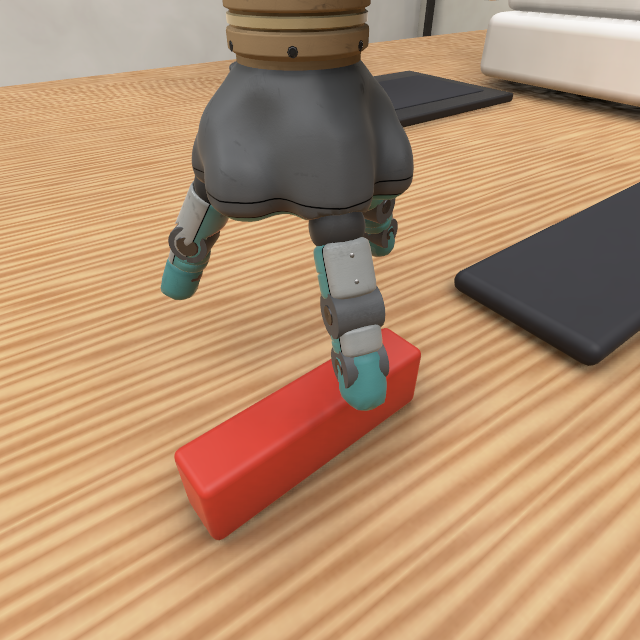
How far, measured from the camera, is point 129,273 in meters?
0.451

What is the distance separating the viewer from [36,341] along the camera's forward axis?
37.1 cm

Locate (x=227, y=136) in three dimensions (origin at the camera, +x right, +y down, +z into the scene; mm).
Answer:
(-38, -76, 187)

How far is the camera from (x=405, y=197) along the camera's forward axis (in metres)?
0.592

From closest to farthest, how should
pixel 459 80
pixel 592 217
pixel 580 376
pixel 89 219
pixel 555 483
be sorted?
pixel 555 483
pixel 580 376
pixel 592 217
pixel 89 219
pixel 459 80

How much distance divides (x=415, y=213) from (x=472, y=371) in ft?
0.893

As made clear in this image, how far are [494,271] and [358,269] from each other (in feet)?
0.859

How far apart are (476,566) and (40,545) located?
232 millimetres

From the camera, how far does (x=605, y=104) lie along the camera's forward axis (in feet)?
3.151

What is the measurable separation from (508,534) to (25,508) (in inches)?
10.76

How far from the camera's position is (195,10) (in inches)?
86.88

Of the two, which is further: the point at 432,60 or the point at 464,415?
the point at 432,60

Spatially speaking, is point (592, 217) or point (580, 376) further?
point (592, 217)

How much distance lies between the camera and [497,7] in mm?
2558

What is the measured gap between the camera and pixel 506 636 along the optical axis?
0.685 feet

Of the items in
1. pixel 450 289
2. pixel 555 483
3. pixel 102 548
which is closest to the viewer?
pixel 102 548

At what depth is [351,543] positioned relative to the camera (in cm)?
24.2

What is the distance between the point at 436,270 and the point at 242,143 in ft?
1.009

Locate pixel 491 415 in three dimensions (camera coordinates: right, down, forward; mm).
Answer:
(118, 66, 310)

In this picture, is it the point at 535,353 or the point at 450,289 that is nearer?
the point at 535,353

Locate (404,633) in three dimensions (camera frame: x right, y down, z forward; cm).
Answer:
(4.0, 14.7, 21.0)

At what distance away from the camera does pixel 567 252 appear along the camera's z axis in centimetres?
43.4

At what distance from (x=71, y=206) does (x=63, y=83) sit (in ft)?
2.630
